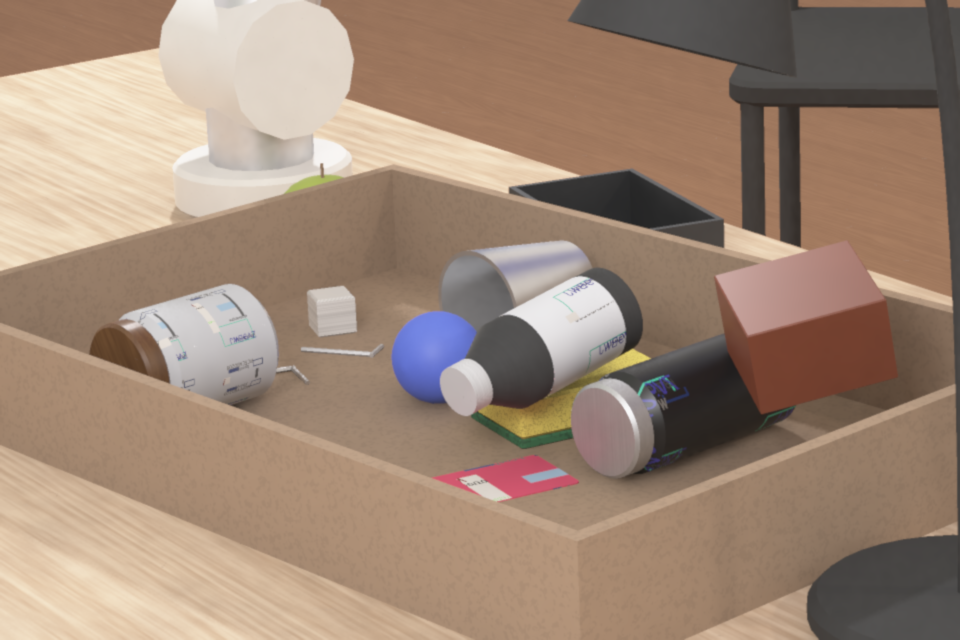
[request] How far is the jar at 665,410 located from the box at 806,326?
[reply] 0.1 m.
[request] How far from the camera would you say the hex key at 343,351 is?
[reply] 2.0 m.
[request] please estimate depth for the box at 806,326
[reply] 1.7 m.
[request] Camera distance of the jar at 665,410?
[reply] 1.7 m.
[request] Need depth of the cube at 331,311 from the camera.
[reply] 2.0 m.
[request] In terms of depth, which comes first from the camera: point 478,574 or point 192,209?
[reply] Point 478,574.
